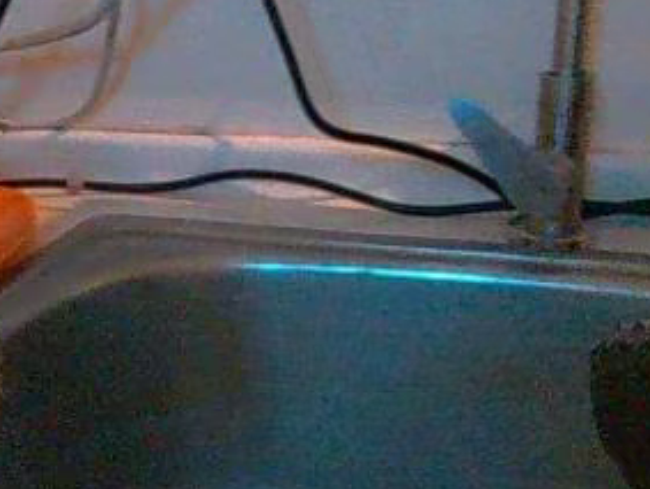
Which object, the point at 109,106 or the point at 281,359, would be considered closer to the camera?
the point at 281,359

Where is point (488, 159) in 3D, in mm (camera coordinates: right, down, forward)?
(78, -41, 461)

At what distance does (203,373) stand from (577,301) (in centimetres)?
19.3

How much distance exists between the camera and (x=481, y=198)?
0.528m

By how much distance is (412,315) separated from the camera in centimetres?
47.4

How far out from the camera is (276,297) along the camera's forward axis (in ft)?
1.586

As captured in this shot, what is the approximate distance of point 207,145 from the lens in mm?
566

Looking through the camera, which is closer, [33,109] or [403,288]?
[403,288]

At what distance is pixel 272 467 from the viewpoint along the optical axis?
509 mm

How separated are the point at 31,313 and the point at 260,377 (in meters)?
0.132

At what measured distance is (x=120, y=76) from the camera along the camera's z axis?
0.565m

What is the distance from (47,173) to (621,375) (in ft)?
1.769

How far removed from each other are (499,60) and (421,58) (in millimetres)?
41

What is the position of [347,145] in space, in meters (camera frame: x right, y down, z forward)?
(0.012, -0.057, 0.542)

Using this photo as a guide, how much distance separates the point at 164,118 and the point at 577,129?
0.248m

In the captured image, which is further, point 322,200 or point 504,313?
point 322,200

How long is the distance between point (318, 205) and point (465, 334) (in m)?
0.129

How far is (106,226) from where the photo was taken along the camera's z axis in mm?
522

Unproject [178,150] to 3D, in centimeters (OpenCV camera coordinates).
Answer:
(-9.3, -5.9, 57.0)

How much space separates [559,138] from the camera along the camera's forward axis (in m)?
0.475

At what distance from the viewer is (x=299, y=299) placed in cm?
48.3
